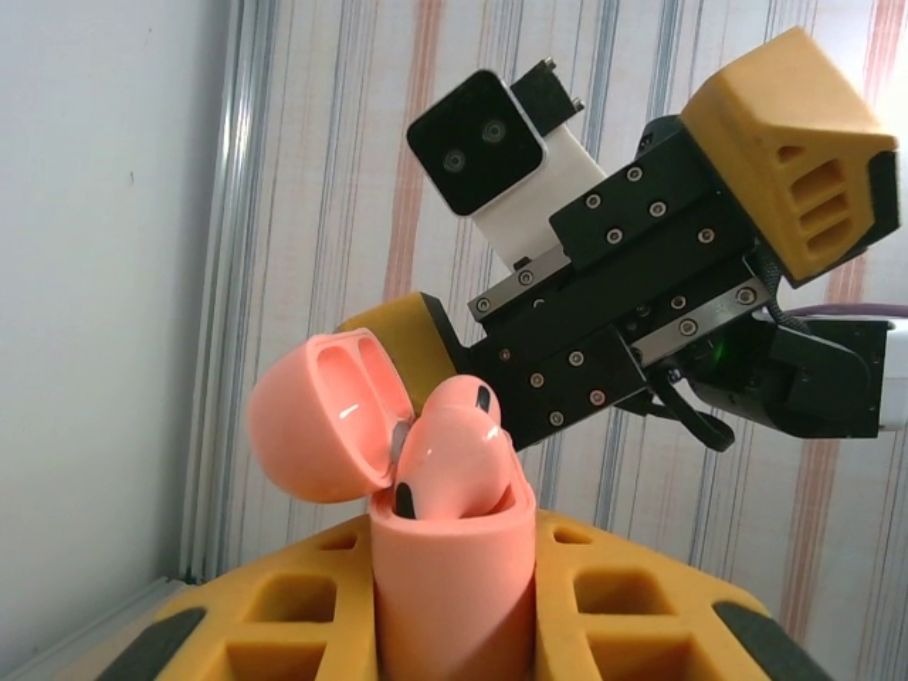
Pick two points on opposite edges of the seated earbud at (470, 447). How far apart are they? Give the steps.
Physical size ≈ 1.4 cm
Edges: (403, 447), (511, 447)
Size in pixels = 511 - 403 = 108 px
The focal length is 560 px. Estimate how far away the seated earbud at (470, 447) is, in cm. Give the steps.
Depth = focal length × physical size / size in pixels = 560 × 1.4 / 108 = 7.3 cm
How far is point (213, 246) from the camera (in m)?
0.767
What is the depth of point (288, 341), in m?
0.772
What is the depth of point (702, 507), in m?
0.659
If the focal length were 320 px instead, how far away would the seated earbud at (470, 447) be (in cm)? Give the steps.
Depth = focal length × physical size / size in pixels = 320 × 1.4 / 108 = 4.1 cm
